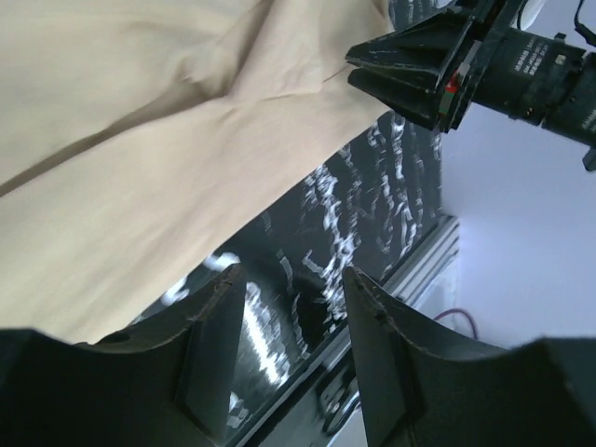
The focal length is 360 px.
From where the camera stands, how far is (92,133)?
200 millimetres

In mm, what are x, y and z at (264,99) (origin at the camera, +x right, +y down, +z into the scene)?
(-26, -95, 270)

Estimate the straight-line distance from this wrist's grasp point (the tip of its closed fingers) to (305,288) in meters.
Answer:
0.24

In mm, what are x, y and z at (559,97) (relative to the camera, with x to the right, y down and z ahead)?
(180, -90, 249)

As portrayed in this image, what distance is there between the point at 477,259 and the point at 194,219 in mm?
596

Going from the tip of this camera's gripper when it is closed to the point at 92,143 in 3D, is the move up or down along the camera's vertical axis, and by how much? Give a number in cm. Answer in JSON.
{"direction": "up", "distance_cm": 6.7}

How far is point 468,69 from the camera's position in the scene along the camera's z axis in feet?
0.82

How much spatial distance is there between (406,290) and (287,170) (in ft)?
1.16

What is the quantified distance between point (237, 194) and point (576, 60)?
254mm

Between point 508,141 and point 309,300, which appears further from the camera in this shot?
point 508,141

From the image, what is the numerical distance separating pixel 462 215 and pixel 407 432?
0.65 meters

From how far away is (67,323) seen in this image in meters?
0.21

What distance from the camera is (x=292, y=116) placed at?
29.4cm

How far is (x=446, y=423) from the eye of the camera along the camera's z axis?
0.06m

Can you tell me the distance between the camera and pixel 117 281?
9.11 inches

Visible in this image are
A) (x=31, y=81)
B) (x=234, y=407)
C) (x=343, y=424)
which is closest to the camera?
(x=31, y=81)

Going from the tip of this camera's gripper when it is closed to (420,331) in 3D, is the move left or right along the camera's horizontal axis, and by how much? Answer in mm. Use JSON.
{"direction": "right", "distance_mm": 29}

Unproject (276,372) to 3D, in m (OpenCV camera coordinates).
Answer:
(-0.024, 0.153, 0.378)

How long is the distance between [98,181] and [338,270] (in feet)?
0.91

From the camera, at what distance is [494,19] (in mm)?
256

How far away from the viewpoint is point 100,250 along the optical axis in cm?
21.8

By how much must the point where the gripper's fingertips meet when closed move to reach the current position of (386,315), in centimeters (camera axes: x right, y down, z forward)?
(2.4, 0.3, -5.7)

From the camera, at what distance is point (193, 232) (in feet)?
0.85

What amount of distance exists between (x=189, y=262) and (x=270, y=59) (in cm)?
15.9

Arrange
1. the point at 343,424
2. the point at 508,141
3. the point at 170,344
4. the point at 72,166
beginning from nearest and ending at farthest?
the point at 170,344, the point at 72,166, the point at 343,424, the point at 508,141

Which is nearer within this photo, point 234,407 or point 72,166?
point 72,166

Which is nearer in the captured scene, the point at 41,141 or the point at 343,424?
the point at 41,141
